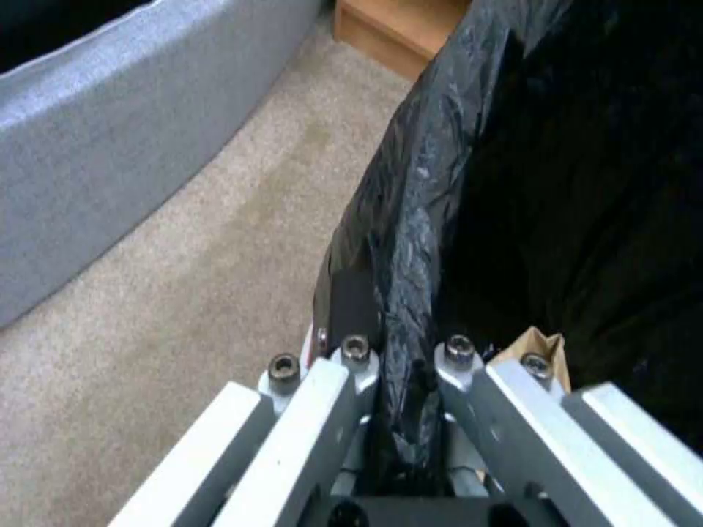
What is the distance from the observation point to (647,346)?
21.1cm

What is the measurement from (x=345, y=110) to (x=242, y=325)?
0.36 m

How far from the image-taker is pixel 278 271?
493mm

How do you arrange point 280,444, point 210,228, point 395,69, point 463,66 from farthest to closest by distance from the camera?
point 395,69 > point 210,228 > point 463,66 > point 280,444

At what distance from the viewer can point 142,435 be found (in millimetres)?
381

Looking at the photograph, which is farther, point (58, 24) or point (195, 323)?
point (195, 323)

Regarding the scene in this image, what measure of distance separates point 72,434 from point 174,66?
32.7 cm

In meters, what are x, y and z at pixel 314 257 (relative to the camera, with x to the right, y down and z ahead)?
(-0.052, -0.007, 0.511)

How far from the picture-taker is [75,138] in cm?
36.4

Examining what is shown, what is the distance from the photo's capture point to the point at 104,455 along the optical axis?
367mm

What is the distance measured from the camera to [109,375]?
0.40 m

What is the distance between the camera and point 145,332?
16.86 inches

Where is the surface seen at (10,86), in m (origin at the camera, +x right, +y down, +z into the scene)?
(-0.308, -0.120, 0.319)

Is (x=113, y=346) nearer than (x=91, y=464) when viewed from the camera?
No

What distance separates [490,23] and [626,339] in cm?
18.9

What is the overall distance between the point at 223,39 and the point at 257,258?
0.22 metres

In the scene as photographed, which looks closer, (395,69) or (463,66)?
(463,66)

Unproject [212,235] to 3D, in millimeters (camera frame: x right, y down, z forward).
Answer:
(-195, -30, 501)

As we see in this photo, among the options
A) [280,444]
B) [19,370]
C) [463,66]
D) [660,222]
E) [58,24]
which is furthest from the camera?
[19,370]

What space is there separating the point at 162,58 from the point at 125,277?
210 millimetres

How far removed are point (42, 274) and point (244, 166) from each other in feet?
0.90

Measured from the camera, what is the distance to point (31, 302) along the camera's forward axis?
41.2 centimetres

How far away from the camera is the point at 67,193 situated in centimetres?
38.4
